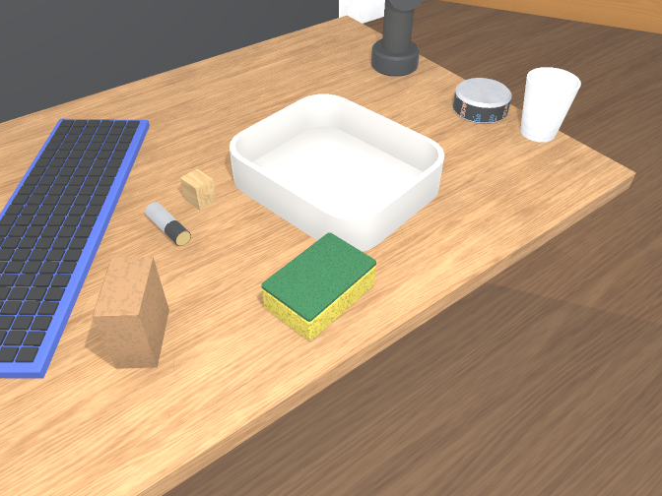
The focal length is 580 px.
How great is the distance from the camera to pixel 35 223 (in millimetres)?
685

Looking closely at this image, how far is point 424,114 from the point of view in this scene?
2.924ft

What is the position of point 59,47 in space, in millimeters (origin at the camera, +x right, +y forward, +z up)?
(-419, 897, 309)

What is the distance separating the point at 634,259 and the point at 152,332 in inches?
59.61

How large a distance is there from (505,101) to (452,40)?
194.5 cm

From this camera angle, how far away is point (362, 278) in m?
0.607

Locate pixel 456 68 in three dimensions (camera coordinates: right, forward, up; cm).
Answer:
(53.4, 244.9, 76.3)

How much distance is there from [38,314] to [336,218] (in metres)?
0.323

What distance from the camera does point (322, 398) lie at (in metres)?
1.327

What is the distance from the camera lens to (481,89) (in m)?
0.879

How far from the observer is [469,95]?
864 mm

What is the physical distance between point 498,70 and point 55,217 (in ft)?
7.070

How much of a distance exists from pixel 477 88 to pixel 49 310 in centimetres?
66.2

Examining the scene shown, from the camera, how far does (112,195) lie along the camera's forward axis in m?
0.727

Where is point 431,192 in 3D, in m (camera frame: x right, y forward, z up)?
(0.128, 0.732, 0.071)

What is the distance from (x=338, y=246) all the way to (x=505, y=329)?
0.969 meters

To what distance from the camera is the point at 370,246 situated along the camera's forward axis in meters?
0.679

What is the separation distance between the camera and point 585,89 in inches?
91.83
